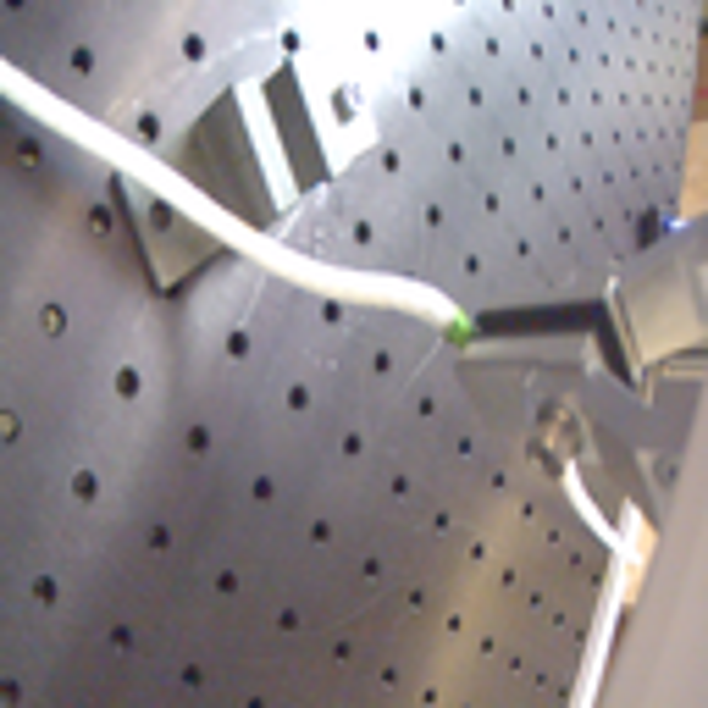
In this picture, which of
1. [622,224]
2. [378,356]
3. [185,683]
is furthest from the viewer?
[622,224]

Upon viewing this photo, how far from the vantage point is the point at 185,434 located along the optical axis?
16.1 cm

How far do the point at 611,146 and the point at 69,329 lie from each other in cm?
27.9

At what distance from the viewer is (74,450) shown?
142 mm

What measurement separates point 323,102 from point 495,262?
10.8 centimetres

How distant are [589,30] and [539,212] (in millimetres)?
101

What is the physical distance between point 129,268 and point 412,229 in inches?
4.03

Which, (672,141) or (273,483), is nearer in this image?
(273,483)

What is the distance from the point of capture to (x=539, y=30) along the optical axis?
0.257 metres

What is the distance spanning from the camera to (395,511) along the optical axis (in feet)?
0.677

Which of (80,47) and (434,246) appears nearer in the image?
(80,47)

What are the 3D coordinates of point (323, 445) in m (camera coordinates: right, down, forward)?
(-0.012, 0.021, 0.188)

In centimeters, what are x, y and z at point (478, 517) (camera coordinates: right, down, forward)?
(4.9, 4.9, 23.2)

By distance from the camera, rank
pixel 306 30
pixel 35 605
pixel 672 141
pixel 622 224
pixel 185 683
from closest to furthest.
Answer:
pixel 35 605
pixel 185 683
pixel 306 30
pixel 622 224
pixel 672 141

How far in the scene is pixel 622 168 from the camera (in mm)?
303

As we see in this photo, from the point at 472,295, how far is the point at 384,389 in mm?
52

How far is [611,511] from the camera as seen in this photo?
29.6 cm

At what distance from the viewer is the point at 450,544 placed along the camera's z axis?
22.3cm

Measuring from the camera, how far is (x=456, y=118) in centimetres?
22.3

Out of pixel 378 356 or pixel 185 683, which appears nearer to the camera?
pixel 185 683

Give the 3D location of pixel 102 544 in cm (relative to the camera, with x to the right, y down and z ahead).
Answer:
(-7.1, 3.8, 14.6)

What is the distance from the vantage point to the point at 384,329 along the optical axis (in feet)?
0.663

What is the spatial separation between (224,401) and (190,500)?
0.079 ft
